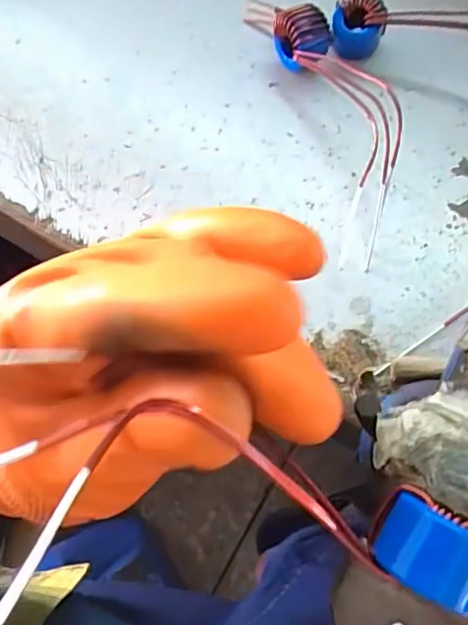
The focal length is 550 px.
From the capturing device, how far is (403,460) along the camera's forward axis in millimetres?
147

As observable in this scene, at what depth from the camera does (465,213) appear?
27.4 cm

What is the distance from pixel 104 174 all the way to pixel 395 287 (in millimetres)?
156

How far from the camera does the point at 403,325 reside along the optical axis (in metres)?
0.251

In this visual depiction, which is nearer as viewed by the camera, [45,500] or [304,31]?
[45,500]

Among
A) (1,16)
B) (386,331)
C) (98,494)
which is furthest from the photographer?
(1,16)

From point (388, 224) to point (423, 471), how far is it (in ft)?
0.495

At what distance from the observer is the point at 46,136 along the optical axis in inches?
11.66

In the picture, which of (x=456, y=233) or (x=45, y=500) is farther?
(x=456, y=233)

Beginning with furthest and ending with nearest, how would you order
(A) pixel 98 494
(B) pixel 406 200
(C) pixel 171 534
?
(C) pixel 171 534
(B) pixel 406 200
(A) pixel 98 494

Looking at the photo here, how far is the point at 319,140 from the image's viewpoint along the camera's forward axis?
0.291 m

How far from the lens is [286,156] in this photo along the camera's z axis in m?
0.288

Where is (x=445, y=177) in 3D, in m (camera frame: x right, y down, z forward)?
(0.107, -0.068, 0.282)

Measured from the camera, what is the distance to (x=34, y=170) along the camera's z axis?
0.939ft

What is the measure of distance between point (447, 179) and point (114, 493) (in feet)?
0.727

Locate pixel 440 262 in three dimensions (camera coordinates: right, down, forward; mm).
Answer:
(98, -24, 264)

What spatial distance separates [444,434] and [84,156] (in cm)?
22.6

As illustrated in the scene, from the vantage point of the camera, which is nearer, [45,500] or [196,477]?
[45,500]

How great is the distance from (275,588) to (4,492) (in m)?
0.197

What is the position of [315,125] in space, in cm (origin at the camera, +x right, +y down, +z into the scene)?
(4.3, -9.9, 29.4)

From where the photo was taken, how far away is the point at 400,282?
0.850 ft

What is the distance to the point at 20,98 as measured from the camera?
307mm

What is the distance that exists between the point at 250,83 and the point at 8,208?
5.80 inches
